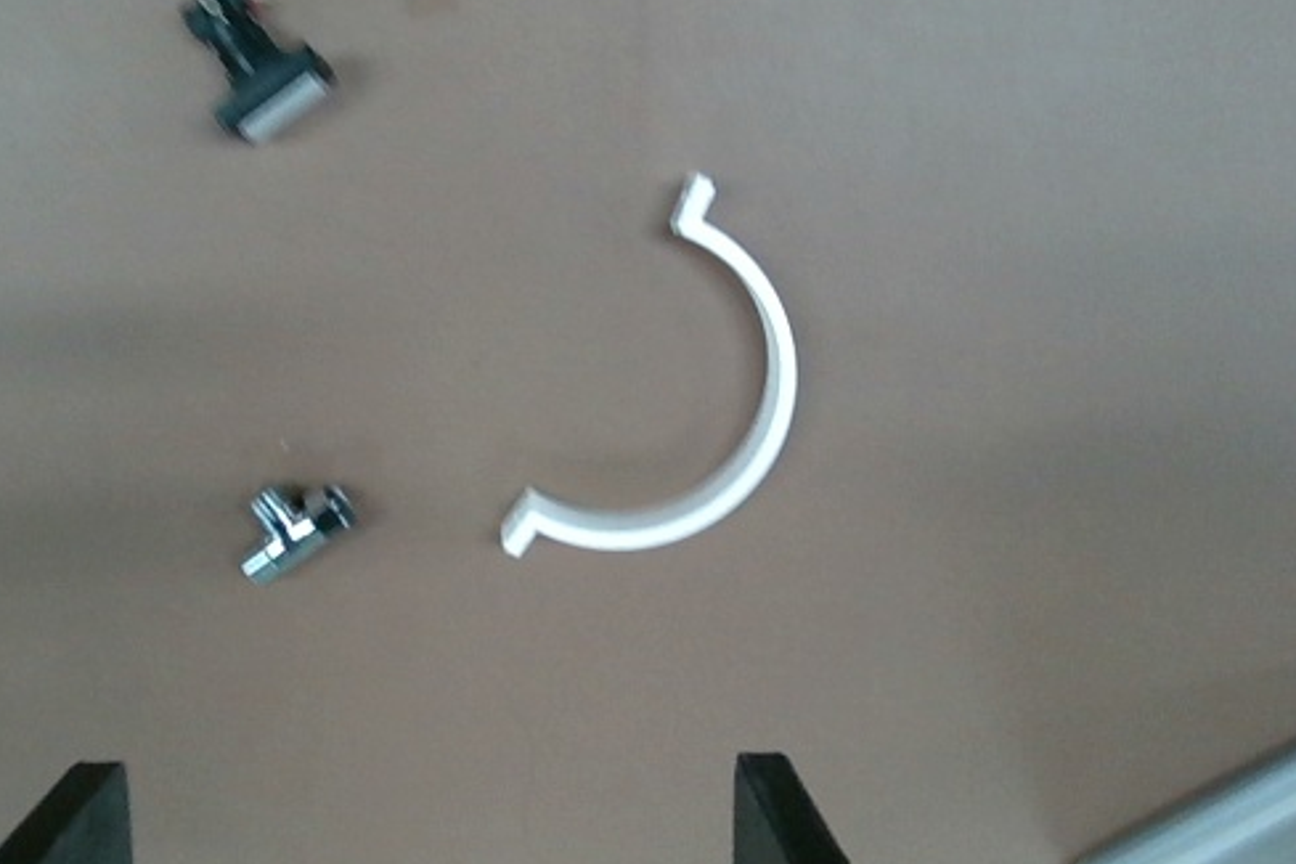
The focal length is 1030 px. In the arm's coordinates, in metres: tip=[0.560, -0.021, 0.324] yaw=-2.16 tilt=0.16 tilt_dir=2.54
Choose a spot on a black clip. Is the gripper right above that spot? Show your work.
Black clip: at (263, 80)
Where the gripper would land: (479, 355)
Gap right in the image ≈ -0.087 m
Gap up in the image ≈ 0.125 m
Image right, in the arm's axes = (cos(yaw), sin(yaw)) = (cos(-2.16), sin(-2.16)) = (-0.556, -0.831)
Image up, in the arm's axes = (-sin(yaw), cos(yaw)) = (0.831, -0.556)
Move = gap right · image right + gap up · image up = -0.087 · (-0.556, -0.831) + 0.125 · (0.831, -0.556) = (0.152, 0.003) m
New position = tip + move = (0.560, -0.021) + (0.152, 0.003) = (0.712, -0.018) m
Length of the move = √(0.152² + 0.003²) = 0.152 m
Lined up (within 0.02 m)? 0.152 ≥ 0.02, so no
